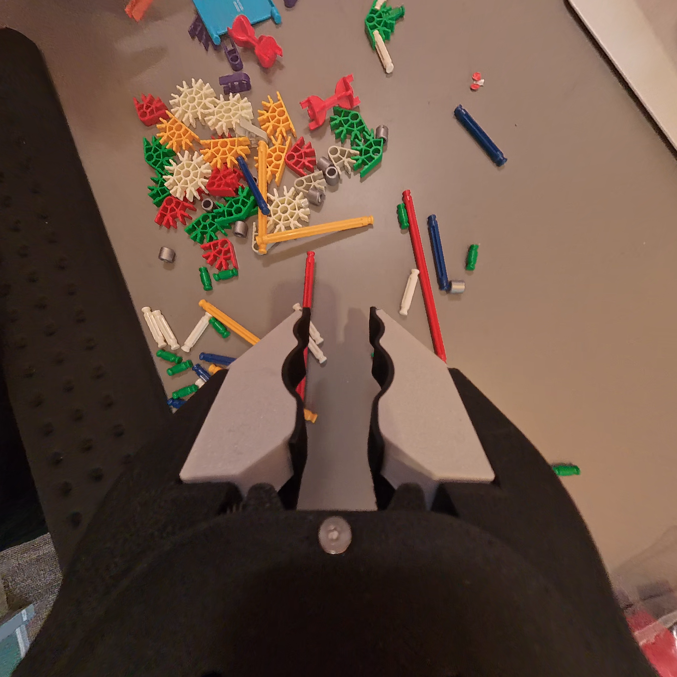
Point [321, 543] is how far from the camera? (in inches) No need to be exact. Format: JSON
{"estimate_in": 2}
Which is farther out, point [571, 489] or point [438, 35]? Format: JSON
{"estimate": "point [438, 35]"}
the depth at point [66, 434]? (in inches) No need to be exact. Format: JSON
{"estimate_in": 8}
closest to cam between point [224, 384] and point [350, 6]? Format: JSON
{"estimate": "point [224, 384]"}
What distance is there between point [571, 489] and point [438, 35]? (in inches) No need to be exact. Format: JSON
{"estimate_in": 14}
Need depth of point [329, 413] from the camera. (in inches) No need to be exact. Format: JSON
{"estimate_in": 8}
